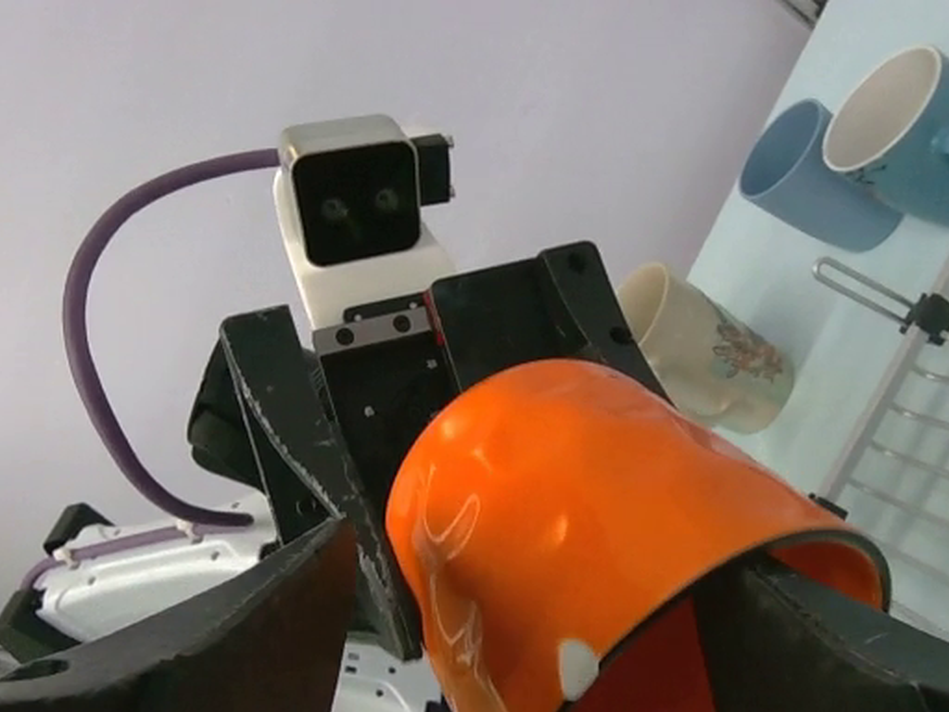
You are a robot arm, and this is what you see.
Which is nearer to the fingers' tips: the orange mug seen at (558, 505) or the cup seen at (788, 180)? Tell me briefly. The orange mug sits closer.
